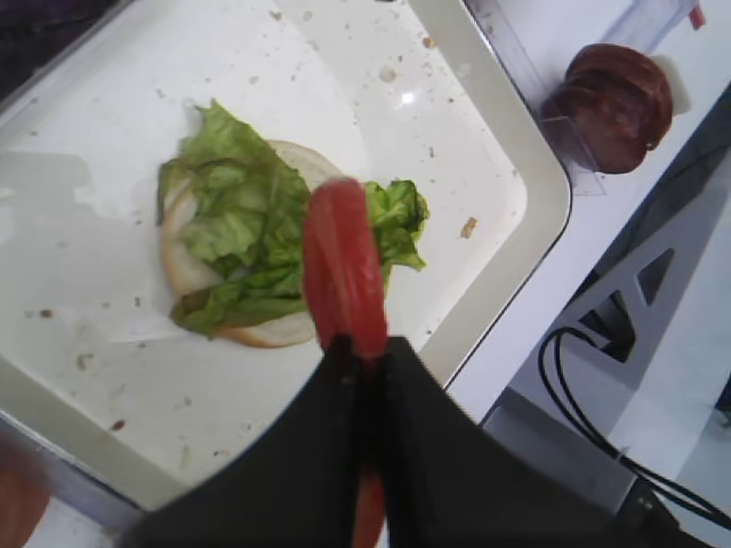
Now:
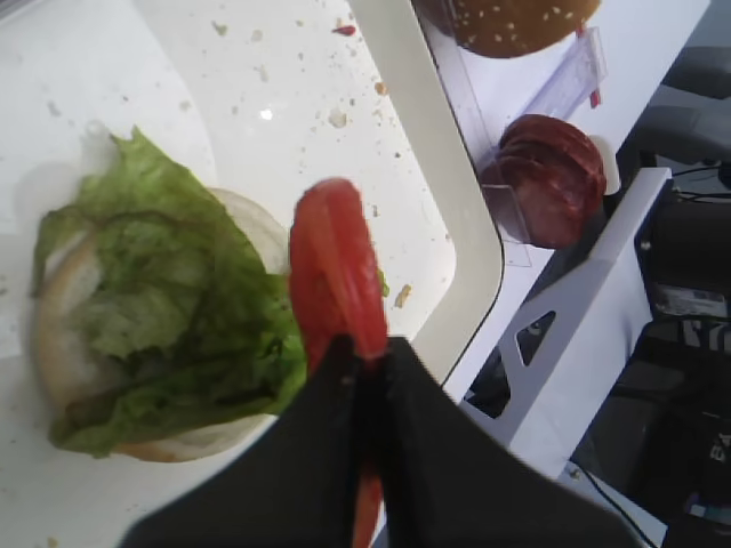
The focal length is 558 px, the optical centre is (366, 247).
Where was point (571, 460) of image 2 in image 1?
[716, 407]
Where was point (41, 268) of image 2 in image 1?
[161, 205]
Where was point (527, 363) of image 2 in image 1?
[649, 303]
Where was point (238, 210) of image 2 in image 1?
[293, 155]
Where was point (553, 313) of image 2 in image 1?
[671, 250]
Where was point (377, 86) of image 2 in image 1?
[424, 41]
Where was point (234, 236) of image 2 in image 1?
[285, 172]
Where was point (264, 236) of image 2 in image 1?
[320, 175]
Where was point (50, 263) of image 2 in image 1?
[167, 201]
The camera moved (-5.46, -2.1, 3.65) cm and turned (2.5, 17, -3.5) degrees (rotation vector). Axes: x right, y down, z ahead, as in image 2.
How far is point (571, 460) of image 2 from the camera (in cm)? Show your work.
Same point in image 1: (716, 407)
Lens distortion: small
Without the rotation = (716, 407) rotated by (-2.5, -17, 3.5) degrees = (510, 427)
Parallax in x = 510 - 571 = -61 px
Pixels from centre = 510 - 366 = 144 px
Depth = (focal length * move right - pixels from centre * move ahead) / parallax = (558 * (-5.46) - 144 * 3.65) / (-61) = (-3046.68 - 525.6) / (-61) = -3572.28 / (-61) = 58.6 cm
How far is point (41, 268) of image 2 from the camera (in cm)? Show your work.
Same point in image 1: (161, 205)
Lens distortion: small
Without the rotation = (161, 205) rotated by (-2.5, -17, 3.5) degrees = (-53, 204)
Parallax in x = -53 - 41 = -94 px
Pixels from centre = -53 - 366 = -419 px
Depth = (focal length * move right - pixels from centre * move ahead) / parallax = (558 * (-5.46) - (-419) * 3.65) / (-94) = (-3046.68 - (-1529.35)) / (-94) = -1517.33 / (-94) = 16.1 cm
